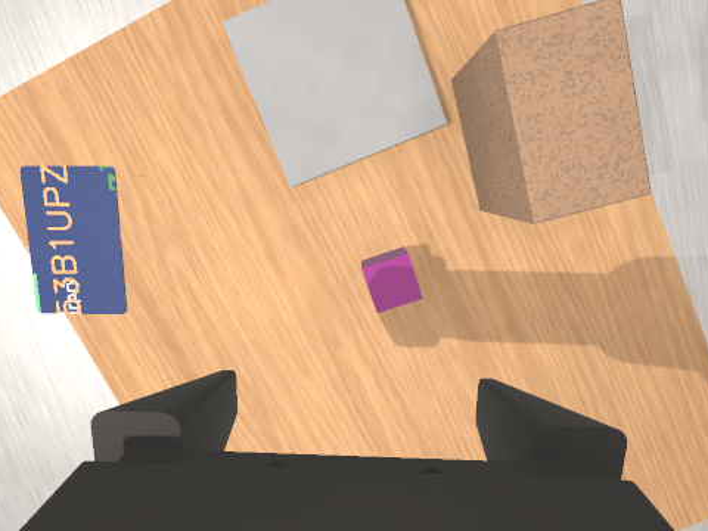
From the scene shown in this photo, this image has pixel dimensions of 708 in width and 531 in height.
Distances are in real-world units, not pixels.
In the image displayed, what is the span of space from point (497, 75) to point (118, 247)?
0.719 ft

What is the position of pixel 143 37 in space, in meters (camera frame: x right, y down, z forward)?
(-0.112, -0.122, 0.248)

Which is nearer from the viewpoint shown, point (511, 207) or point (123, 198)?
point (511, 207)

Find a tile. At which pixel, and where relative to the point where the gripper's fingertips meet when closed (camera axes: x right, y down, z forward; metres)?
[334,80], offset (-0.011, -0.140, 0.085)

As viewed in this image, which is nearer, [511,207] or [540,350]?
[511,207]

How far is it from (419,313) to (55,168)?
222mm

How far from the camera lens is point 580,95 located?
170 mm

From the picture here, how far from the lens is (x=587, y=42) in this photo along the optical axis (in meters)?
0.17

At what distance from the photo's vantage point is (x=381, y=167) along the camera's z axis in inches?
10.18

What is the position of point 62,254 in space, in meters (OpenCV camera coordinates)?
(-0.169, -0.006, 0.269)

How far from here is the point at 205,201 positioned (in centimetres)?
26.3

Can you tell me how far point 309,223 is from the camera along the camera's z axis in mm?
265

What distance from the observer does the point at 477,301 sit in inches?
10.68

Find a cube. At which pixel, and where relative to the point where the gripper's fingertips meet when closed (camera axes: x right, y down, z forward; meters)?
(391, 279), offset (0.019, -0.037, 0.086)

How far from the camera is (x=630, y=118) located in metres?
0.17

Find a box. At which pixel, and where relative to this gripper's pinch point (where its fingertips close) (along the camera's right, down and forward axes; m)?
(553,115), offset (0.072, -0.099, 0.014)

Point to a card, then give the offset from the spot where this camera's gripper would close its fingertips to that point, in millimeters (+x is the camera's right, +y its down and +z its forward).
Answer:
[74, 239], offset (-162, -59, 110)

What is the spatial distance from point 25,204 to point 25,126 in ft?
0.14

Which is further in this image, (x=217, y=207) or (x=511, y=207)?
(x=217, y=207)

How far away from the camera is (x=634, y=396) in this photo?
28.0cm

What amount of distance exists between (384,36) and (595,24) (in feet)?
0.35
